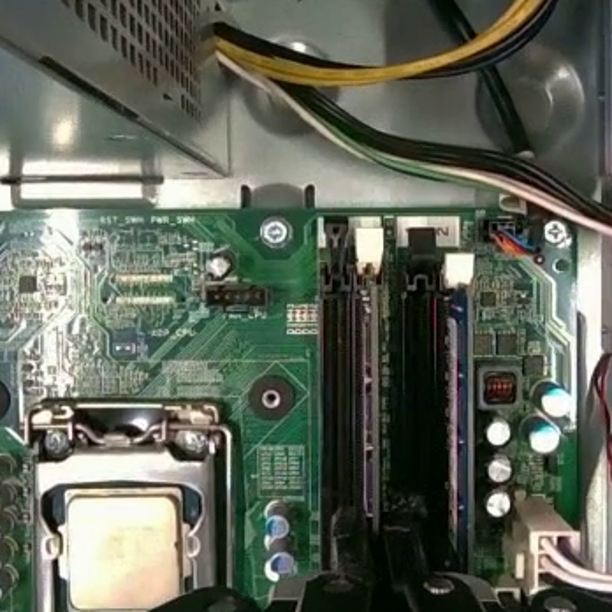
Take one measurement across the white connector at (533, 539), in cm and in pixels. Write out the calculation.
Real size: about 1.5 cm
Endpoints: (513, 559), (558, 515)
Size in the image = sqrt((558 - 513)^2 + (559 - 515)^2) = 63 px
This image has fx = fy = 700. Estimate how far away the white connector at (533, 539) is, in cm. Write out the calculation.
Distance from the camera = focal length * real size / size in the image = 700 * 1.5 / 63 = 16.7 cm
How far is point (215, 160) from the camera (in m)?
0.169
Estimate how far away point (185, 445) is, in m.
0.180
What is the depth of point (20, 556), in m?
0.181
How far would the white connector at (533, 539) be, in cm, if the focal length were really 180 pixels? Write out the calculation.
Distance from the camera = focal length * real size / size in the image = 180 * 1.5 / 63 = 4.3 cm
